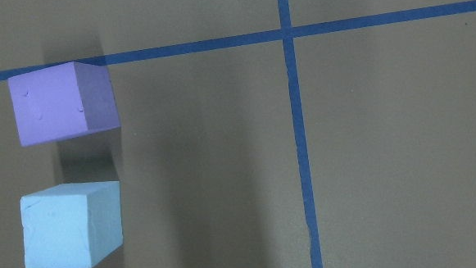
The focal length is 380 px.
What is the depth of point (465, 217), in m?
0.35
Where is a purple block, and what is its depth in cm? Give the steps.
Location: (64, 101)
Endpoints: (55, 66), (71, 136)
Apparent size = sqrt((71 - 55)^2 + (136 - 66)^2) = 72 px
Actual size: about 6.1 cm
Depth = focal length * actual size / apparent size = 380 * 6.1 / 72 = 32.2 cm
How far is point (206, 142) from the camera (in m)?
0.37
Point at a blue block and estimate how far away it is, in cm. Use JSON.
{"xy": [71, 222], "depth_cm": 31.4}
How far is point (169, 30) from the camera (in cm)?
37.2
